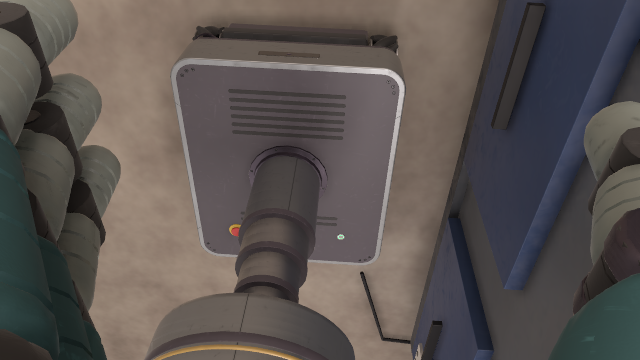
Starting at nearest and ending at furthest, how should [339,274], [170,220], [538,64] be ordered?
1. [538,64]
2. [170,220]
3. [339,274]

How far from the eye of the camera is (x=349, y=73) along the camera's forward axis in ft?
3.349

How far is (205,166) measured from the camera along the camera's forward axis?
3.941 feet

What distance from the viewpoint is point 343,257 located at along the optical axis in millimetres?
1378

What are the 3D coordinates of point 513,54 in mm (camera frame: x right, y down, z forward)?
(373, -242, 897)

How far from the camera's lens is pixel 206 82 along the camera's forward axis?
1.055 metres

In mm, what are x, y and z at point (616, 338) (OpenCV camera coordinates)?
(63, 34, 99)

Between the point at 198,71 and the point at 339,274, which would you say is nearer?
the point at 198,71

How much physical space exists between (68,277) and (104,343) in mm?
2472

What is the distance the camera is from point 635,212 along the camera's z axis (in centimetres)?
12.9

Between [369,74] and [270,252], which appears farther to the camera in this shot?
[369,74]

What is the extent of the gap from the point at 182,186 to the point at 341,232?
629mm

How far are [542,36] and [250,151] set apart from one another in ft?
2.254

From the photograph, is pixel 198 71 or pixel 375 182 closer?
pixel 198 71

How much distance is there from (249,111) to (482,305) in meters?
0.763

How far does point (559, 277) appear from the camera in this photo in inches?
31.69

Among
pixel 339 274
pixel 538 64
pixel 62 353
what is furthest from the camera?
pixel 339 274

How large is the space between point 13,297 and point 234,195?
3.951ft

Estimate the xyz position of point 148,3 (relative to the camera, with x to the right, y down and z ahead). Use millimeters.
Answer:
(-455, -468, 1233)

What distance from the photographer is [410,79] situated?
1.318 metres

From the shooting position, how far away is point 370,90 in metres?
1.043

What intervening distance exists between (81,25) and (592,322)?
4.765 feet

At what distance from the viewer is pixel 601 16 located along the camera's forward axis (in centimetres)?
65.6
